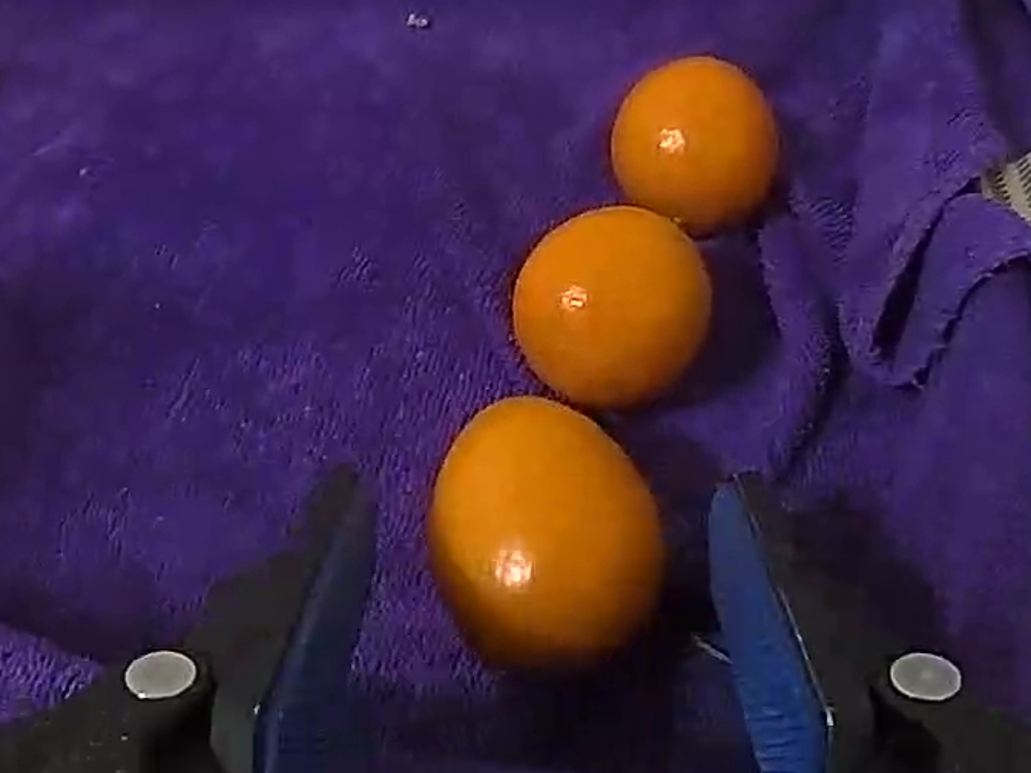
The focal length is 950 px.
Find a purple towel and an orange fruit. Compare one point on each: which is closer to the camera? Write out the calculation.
Purple towel: pixel (237, 171), depth ≈ 20.4 cm
Orange fruit: pixel (543, 523), depth ≈ 11.3 cm
Compare the depths: 11.3 < 20.4
Closer to the camera: orange fruit
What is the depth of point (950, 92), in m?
0.160
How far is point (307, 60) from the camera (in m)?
0.230
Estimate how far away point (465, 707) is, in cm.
12.2
